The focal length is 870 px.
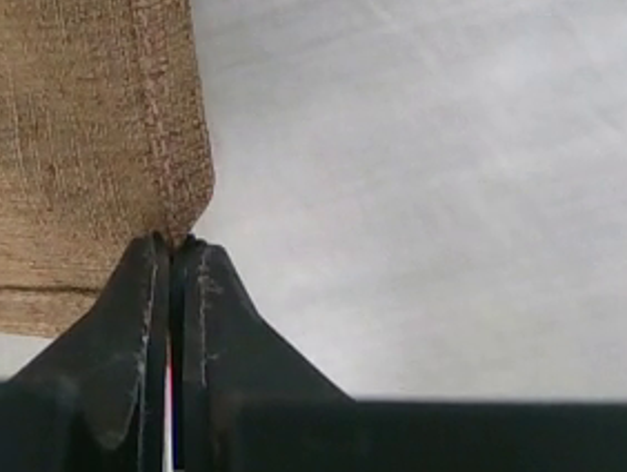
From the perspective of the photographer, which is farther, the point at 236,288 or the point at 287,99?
the point at 287,99

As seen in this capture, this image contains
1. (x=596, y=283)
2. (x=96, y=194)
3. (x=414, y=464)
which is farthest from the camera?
(x=596, y=283)

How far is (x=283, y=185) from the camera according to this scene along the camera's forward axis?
19.0 centimetres

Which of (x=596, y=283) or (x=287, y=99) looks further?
(x=596, y=283)

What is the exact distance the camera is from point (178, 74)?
0.168m

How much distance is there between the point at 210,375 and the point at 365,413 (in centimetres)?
5.4

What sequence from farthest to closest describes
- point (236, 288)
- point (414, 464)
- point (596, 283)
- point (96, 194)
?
point (596, 283) > point (96, 194) > point (236, 288) > point (414, 464)

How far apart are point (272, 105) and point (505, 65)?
0.159ft

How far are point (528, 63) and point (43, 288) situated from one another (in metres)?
0.113

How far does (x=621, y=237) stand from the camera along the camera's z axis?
205mm

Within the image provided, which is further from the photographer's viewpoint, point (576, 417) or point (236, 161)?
point (236, 161)

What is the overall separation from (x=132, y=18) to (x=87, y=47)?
1.1 centimetres

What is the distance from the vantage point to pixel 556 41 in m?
0.181

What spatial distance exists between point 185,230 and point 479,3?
7.5 centimetres

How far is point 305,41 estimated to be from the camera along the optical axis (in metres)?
0.175

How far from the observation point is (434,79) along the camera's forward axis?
18.2cm

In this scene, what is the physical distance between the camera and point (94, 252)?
0.596ft

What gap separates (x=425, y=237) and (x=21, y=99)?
9.3 cm

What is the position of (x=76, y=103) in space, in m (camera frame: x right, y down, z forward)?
(-0.047, -0.026, 0.168)

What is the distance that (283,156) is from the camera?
0.612 feet

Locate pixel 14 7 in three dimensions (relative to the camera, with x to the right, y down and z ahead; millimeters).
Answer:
(-58, -44, 160)

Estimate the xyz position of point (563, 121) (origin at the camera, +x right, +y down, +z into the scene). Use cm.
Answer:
(5.2, -2.4, 19.0)

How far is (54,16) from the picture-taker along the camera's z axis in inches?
6.33
